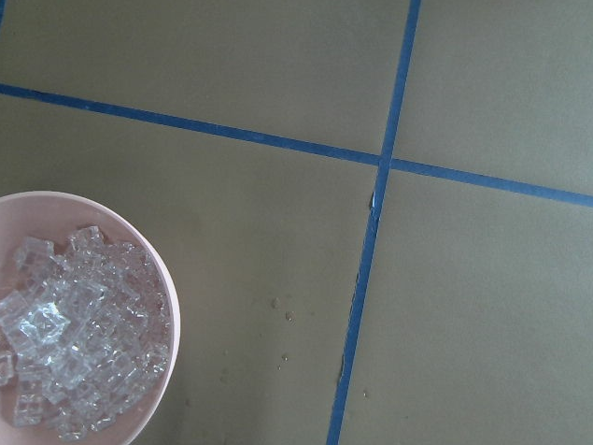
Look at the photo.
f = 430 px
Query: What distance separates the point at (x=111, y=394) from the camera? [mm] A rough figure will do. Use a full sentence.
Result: The depth at the point at (x=111, y=394) is 344 mm.
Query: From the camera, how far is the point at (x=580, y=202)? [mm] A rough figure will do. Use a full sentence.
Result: The point at (x=580, y=202) is at a depth of 396 mm.
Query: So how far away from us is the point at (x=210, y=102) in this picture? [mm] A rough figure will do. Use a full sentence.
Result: From the lens, the point at (x=210, y=102) is about 413 mm away.
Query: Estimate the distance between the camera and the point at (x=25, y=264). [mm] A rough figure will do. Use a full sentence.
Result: The point at (x=25, y=264) has a depth from the camera of 364 mm.
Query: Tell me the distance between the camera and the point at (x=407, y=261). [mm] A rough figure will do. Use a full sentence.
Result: The distance between the lens and the point at (x=407, y=261) is 394 mm.
